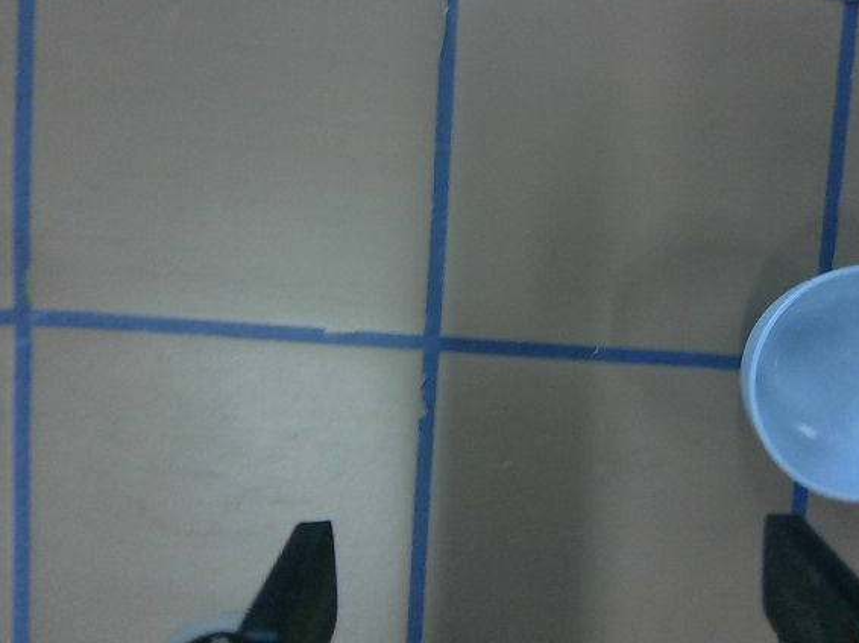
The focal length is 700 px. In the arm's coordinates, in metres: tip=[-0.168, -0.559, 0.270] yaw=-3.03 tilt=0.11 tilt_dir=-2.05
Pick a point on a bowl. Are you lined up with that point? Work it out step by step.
Bowl: at (858, 358)
Going straight down, the gripper lands at: (487, 365)
Gap right in the image ~ 0.232 m
Gap up in the image ~ -0.003 m
Image right, in the arm's axes = (cos(yaw), sin(yaw)) = (cos(-3.03), sin(-3.03)) = (-0.994, -0.111)
Image up, in the arm's axes = (-sin(yaw), cos(yaw)) = (0.111, -0.994)
Move = gap right * image right + gap up * image up = 0.232 * (-0.994, -0.111) + (-0.003) * (0.111, -0.994) = (-0.231, -0.023) m
New position = tip + move = (-0.168, -0.559) + (-0.231, -0.023) = (-0.399, -0.582) m
Length of the move = sqrt((-0.231)**2 + (-0.023)**2) = 0.232 m
Lined up (within 0.02 m)? 0.232 >= 0.02, so no
